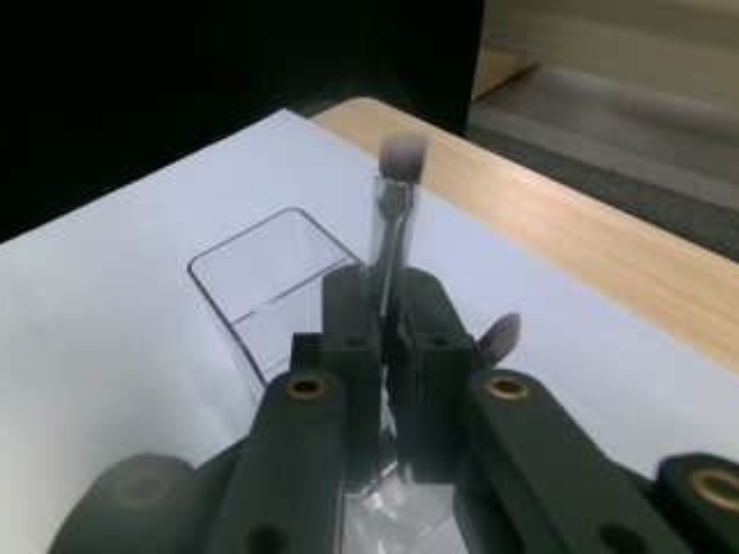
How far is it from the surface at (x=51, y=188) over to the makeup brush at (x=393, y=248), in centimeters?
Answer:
roughly 79.8 cm
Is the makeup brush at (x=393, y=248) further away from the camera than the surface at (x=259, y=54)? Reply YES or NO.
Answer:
NO
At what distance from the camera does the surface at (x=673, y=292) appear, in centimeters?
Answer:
roughly 33.8 cm
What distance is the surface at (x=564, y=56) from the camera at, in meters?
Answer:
roughly 1.397 m
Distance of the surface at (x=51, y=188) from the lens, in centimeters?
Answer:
roughly 71.2 cm
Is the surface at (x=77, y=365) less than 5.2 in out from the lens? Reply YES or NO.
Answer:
NO
